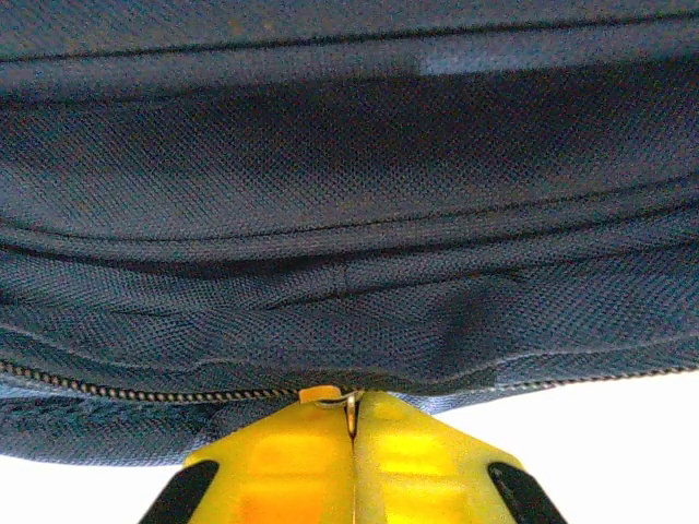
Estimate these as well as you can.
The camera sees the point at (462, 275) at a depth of 9.9 centimetres.
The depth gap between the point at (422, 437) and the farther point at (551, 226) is 2.1 centimetres.
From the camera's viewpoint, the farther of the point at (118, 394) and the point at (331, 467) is the point at (118, 394).
